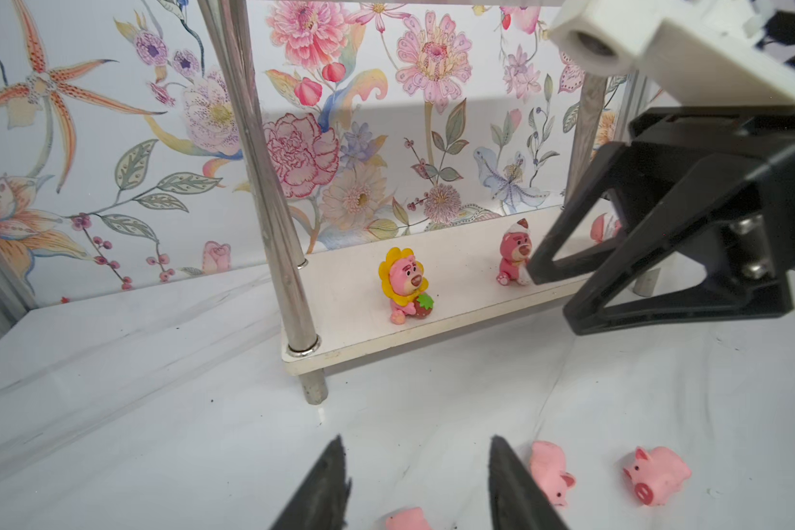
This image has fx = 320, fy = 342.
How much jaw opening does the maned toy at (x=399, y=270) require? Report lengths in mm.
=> Approximately 42 mm.
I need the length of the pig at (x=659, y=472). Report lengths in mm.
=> Approximately 42 mm.
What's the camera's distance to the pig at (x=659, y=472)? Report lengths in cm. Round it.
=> Approximately 24 cm.
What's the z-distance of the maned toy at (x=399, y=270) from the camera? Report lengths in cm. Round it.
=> Approximately 31 cm.
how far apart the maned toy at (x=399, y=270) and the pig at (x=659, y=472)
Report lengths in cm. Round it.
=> Approximately 25 cm.
